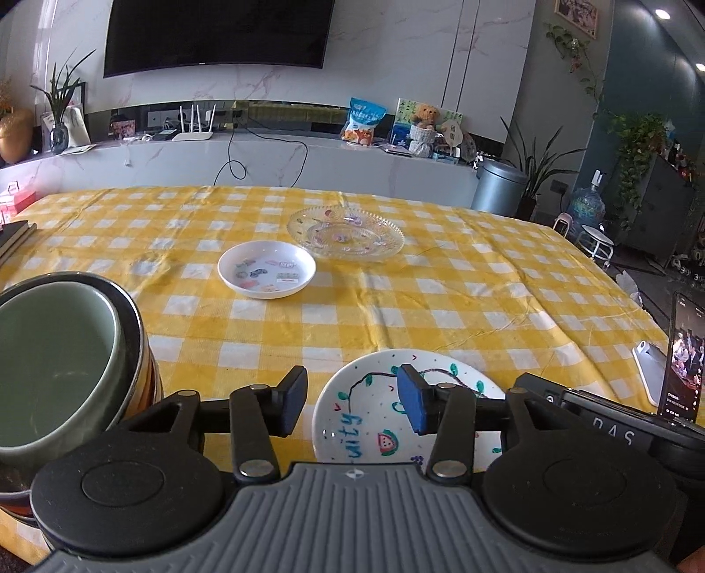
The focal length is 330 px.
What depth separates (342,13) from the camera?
1.175 metres

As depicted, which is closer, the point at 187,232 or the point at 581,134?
the point at 187,232

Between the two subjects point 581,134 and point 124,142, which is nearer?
point 124,142

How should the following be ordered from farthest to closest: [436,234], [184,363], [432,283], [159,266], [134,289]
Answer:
[436,234] → [432,283] → [159,266] → [134,289] → [184,363]

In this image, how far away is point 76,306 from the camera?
116mm

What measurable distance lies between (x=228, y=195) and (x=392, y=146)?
4.311 feet

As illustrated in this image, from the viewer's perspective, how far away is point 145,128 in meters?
1.340

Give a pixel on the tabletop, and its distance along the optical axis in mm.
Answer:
(440,299), 328 mm

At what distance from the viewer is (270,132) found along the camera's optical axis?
4.753 ft

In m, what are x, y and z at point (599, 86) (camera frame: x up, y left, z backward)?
(1.465, -1.726, -1.463)

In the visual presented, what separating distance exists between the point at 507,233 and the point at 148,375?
0.578 metres

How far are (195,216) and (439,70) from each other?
1631mm

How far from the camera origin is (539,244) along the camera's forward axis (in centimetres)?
53.4

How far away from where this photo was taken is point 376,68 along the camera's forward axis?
1376mm

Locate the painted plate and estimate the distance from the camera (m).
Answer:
(374, 414), 0.195 m

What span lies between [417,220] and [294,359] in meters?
0.345

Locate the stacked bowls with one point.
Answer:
[58, 352]

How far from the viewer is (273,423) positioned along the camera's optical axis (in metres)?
0.091

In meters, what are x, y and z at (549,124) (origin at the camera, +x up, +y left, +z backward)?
(1.093, -1.261, -1.640)

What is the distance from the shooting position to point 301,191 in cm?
52.6
